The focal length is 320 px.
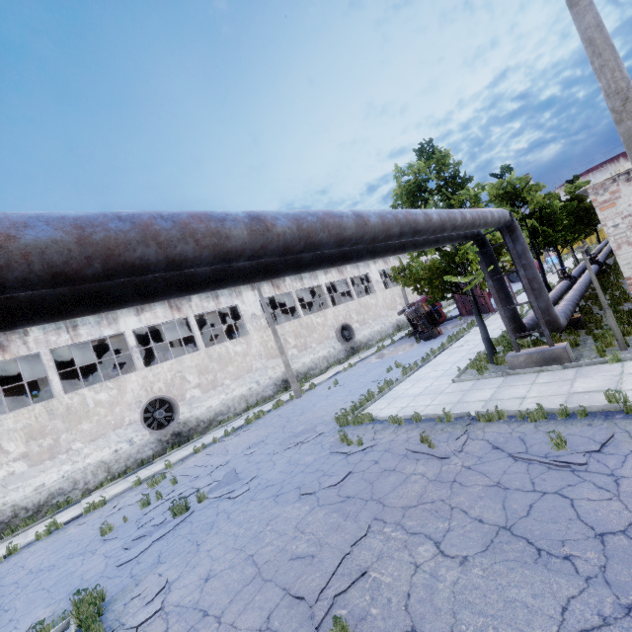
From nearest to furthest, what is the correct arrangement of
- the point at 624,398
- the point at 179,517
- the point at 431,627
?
1. the point at 431,627
2. the point at 624,398
3. the point at 179,517

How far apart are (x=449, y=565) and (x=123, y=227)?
5.82 metres

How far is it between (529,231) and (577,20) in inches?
812

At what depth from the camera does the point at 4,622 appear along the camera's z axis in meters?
7.44

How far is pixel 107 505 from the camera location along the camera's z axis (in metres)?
13.6

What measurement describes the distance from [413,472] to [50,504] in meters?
18.4

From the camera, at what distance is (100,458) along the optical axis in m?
17.2

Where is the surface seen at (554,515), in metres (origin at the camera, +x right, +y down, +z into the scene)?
(3.51, 2.94, 4.65)

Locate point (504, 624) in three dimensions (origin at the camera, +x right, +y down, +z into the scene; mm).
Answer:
(2092, 3431, 3514)

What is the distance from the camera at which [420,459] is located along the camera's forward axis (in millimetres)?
7617

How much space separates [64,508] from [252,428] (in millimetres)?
9466

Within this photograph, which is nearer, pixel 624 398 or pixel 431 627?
pixel 431 627

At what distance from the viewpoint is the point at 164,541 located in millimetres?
8398

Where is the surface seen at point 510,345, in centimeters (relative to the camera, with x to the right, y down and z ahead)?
(819, 123, 1334)

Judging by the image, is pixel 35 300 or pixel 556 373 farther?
pixel 556 373

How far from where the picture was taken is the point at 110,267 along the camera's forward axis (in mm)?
2537

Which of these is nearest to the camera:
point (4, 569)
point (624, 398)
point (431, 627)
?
point (431, 627)

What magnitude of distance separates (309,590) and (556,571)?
3.44m

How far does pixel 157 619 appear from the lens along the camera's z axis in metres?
5.63

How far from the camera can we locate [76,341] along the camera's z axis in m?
18.0

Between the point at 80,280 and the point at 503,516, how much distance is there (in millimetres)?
6421

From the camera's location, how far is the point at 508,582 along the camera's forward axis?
3.96m

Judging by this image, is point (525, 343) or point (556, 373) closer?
point (556, 373)
